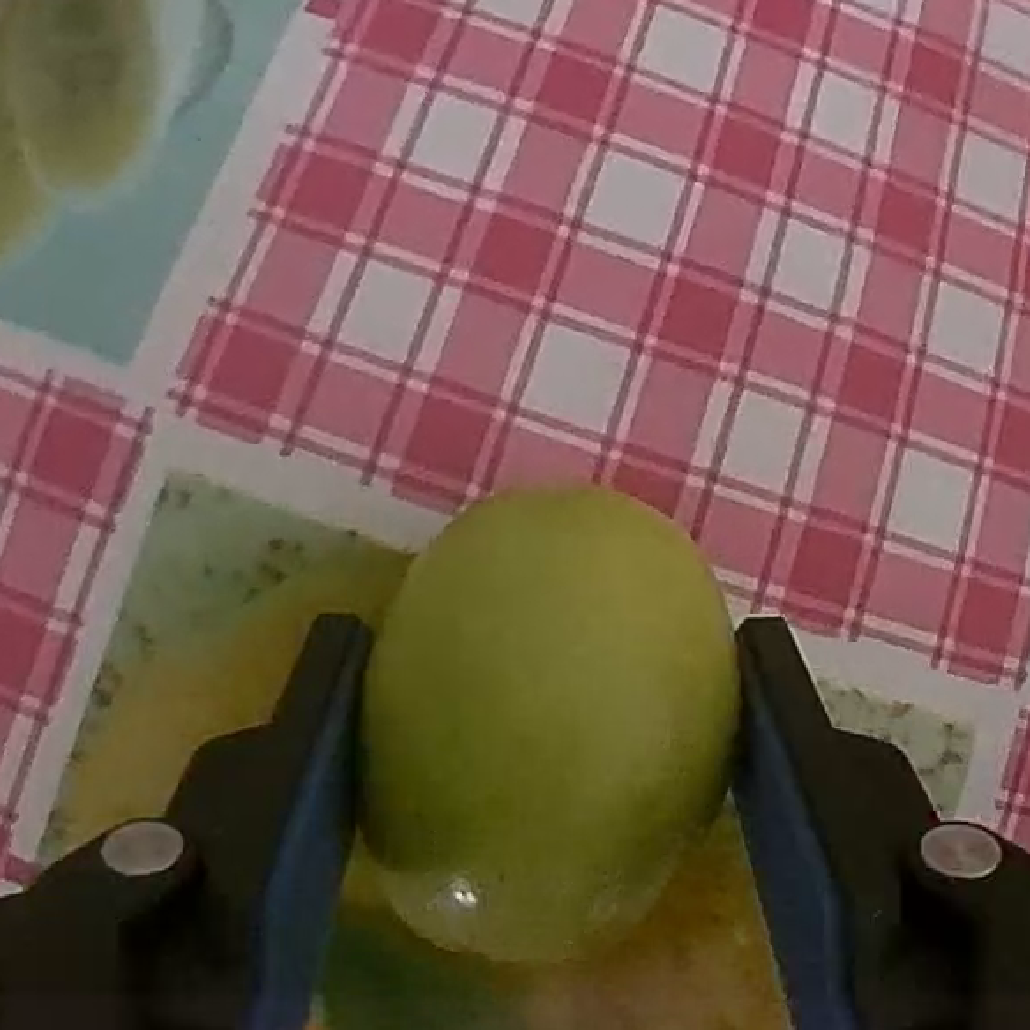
> Give the depth of the green fruit at pixel [551, 699] relative to the camera. [inches] Return JSON.
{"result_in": 3.8}
> What's the grasp width for the green fruit at pixel [551, 699] (inches)? Return JSON.
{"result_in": 1.4}
